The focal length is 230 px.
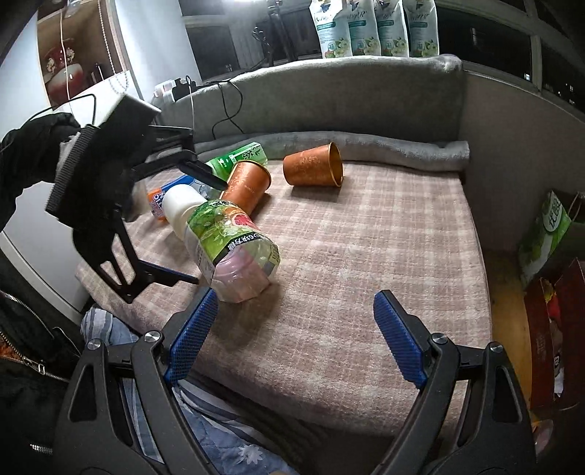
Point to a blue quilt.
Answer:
(227, 439)

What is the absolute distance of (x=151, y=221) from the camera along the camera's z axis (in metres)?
0.41

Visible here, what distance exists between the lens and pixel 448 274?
0.656ft

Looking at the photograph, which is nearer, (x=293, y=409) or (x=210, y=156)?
(x=293, y=409)

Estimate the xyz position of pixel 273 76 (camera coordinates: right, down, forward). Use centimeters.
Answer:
(-4.1, -31.5, 38.1)

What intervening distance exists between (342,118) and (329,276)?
31.8 cm

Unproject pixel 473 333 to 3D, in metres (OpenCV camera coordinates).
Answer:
(0.169, 0.096, 0.145)

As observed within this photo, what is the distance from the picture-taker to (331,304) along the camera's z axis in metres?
0.21

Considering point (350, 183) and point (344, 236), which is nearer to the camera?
point (344, 236)

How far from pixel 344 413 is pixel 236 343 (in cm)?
12.5

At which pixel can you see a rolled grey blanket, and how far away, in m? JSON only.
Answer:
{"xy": [365, 149], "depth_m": 0.374}

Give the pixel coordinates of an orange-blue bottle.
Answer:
(161, 192)

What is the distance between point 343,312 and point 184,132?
0.24 m

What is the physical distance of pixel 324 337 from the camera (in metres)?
0.19

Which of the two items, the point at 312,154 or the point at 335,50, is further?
the point at 335,50

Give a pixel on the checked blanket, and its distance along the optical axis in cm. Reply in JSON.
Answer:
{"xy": [365, 255], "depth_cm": 24.9}

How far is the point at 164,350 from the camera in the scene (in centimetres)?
6.4

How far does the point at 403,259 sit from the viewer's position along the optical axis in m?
0.23

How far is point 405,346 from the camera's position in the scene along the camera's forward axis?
0.235ft

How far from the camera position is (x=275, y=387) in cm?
16.5

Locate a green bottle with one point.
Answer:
(241, 155)

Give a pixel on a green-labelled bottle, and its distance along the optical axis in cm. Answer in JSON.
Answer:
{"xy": [230, 249], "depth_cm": 19.2}

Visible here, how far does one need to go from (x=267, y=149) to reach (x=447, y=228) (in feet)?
1.26
